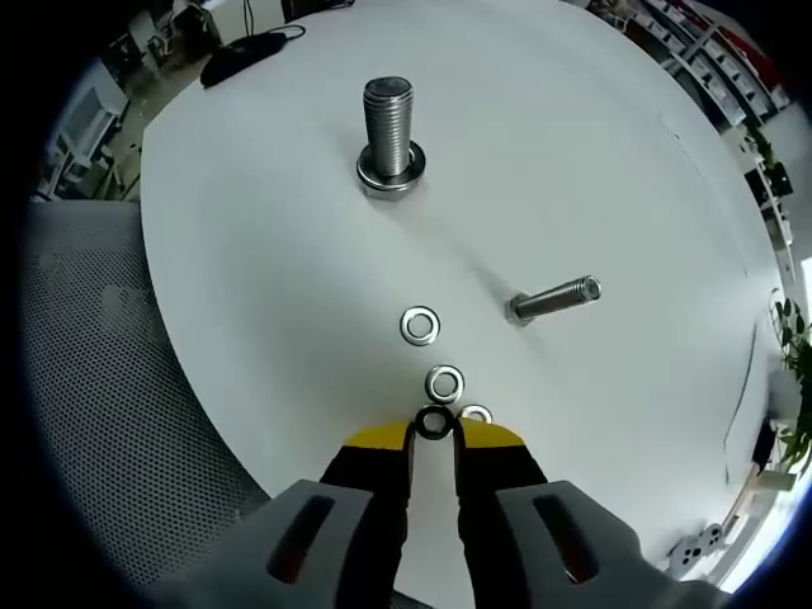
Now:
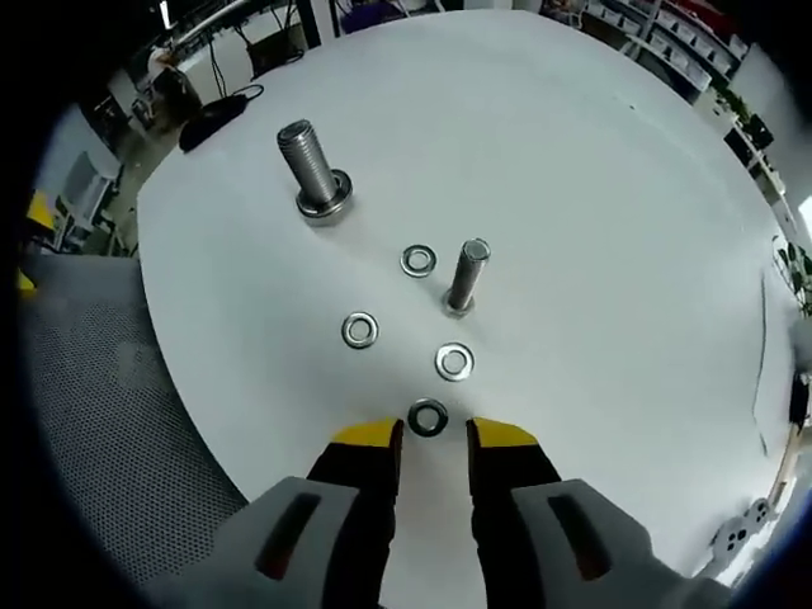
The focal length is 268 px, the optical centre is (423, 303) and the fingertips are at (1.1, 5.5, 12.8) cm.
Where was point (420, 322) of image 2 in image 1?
[482, 327]
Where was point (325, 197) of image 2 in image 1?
[394, 170]
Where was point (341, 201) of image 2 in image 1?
[414, 178]
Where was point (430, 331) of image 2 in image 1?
[491, 337]
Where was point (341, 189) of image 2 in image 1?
[414, 165]
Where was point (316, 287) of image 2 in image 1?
[371, 270]
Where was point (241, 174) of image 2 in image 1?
[275, 121]
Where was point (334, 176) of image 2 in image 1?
[408, 149]
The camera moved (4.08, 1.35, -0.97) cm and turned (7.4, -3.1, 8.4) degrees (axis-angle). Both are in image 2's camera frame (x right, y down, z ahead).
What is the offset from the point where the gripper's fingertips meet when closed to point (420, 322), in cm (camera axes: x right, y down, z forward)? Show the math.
Match in image 1: (482, 327)
Lens distortion: small
Corrected for the turn = (482, 327) rotated by (-7.4, 3.1, -8.4) degrees = (504, 353)
Shift in x = 504 − 420 = 84 px
Pixels from centre = 504 − 423 = 81 px
Depth = (focal length × move right − pixels from centre × move ahead) / shift = (268 × 4.08 − 81 × (-0.97)) / 84 = (1093.44 − (-78.57)) / 84 = 1172.01 / 84 = 14.0 cm
Right of the camera = (x − centre x) × depth / focal length = (420 − 423) × 14.0 / 268 = -0.2 cm
Down from the camera = (y − centre y) × depth / focal length = (322 − 303) × 14.0 / 268 = 1.0 cm
From the fingertips = (right, down, depth) − fingertips = (-0.2, 1.0, 14.0) − (1.1, 5.5, 12.8) = (-1.3, -4.5, 1.2) cm
Between the fingers? no
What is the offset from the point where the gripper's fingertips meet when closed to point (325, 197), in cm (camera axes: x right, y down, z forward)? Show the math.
Match in image 1: (394, 170)
Lens distortion: too large to triangulate
Depth by eye ≈ 13.8 cm
Right of the camera ≈ -5.6 cm
Down from the camera ≈ -6.1 cm
From the fingertips = (right, down, depth) − fingertips = (-5.6, -6.1, 13.8) − (1.1, 5.5, 12.8) = (-6.7, -11.6, 1.0) cm
Between the fingers? no
